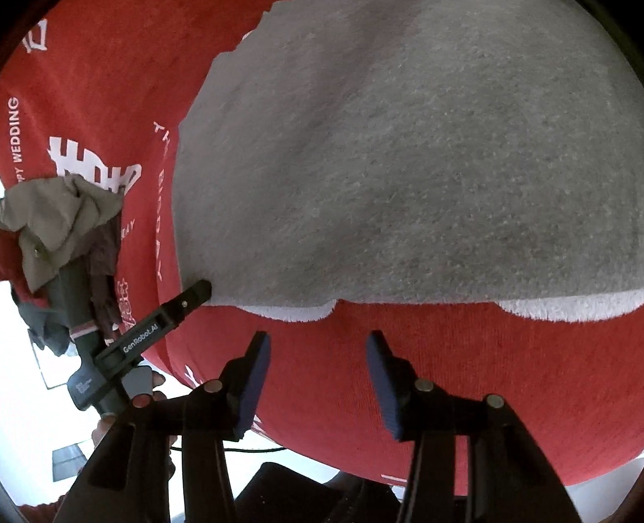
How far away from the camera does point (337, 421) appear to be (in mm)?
177

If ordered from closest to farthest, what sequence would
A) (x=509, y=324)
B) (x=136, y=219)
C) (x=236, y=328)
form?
(x=509, y=324)
(x=236, y=328)
(x=136, y=219)

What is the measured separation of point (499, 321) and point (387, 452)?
0.453 ft

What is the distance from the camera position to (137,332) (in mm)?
152

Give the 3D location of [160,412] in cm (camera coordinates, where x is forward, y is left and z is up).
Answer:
(6.4, 5.7, -5.3)

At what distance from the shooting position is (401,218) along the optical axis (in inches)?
4.81

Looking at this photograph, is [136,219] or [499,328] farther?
[136,219]

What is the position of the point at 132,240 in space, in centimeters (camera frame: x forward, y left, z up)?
(49.8, 47.2, 5.9)

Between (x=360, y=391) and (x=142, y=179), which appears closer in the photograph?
(x=360, y=391)

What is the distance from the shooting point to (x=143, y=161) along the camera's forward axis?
43.7 cm

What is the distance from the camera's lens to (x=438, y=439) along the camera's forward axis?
55 mm

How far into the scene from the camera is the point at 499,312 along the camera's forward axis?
10.4 cm

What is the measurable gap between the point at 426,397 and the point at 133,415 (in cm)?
10.4

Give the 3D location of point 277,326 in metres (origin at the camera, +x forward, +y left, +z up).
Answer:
(0.200, 0.037, -0.053)

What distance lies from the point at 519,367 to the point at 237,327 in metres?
0.234

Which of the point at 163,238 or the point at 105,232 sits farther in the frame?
the point at 105,232

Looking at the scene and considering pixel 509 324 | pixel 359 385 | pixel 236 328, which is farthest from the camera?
pixel 236 328

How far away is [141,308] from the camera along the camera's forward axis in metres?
0.477

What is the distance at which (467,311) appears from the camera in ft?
0.376

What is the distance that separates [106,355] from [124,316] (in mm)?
584

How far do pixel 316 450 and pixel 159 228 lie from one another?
0.412m

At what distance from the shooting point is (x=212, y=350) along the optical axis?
272mm
